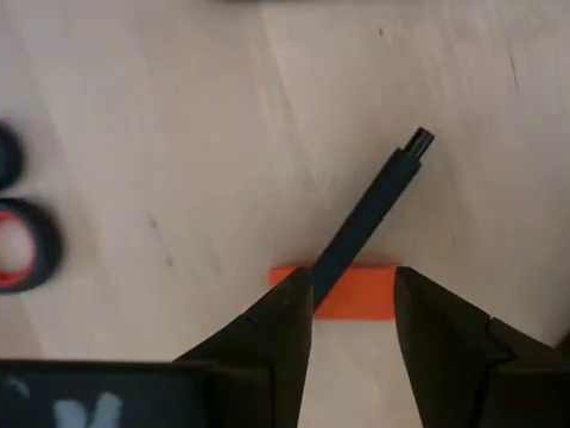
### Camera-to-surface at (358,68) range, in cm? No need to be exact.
13cm

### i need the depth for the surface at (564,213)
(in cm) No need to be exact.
12cm

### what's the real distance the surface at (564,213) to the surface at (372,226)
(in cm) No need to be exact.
6cm

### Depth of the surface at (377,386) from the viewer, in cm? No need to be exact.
14cm

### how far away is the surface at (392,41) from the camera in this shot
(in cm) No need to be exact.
12cm

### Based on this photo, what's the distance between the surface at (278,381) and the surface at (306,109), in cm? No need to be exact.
10cm

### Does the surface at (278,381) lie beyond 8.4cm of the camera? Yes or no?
no

